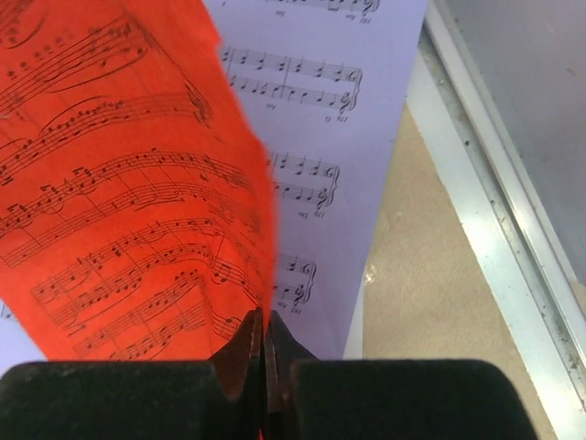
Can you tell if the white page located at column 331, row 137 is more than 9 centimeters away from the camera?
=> yes
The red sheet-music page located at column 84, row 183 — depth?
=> 17.6 centimeters
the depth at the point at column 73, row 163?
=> 17.1 centimeters
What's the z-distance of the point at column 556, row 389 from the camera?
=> 20.8 centimeters
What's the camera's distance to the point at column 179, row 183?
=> 18.2 centimeters
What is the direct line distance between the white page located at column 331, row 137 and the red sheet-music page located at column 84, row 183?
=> 12.5 centimeters
